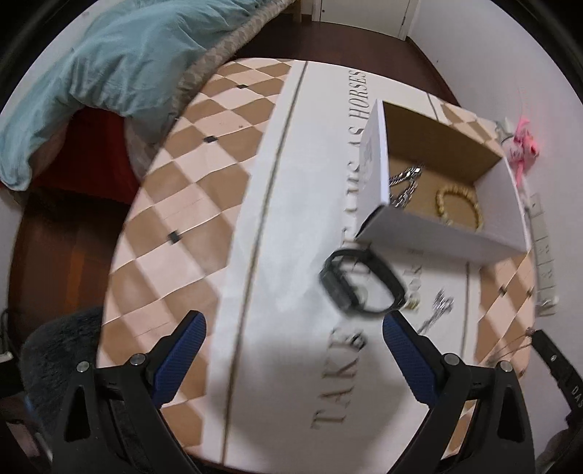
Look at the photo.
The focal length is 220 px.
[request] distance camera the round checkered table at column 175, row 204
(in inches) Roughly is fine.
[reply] 8 inches from the camera.
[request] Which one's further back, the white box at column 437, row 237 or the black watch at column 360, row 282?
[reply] That would be the black watch.
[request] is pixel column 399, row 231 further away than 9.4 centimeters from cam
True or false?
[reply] true
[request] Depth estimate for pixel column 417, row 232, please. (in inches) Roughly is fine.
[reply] Estimated at 6 inches.
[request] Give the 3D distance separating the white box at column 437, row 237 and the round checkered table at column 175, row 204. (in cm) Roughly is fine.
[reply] Approximately 25 centimeters.
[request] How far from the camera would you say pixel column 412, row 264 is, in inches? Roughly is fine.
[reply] It's roughly 8 inches from the lens.
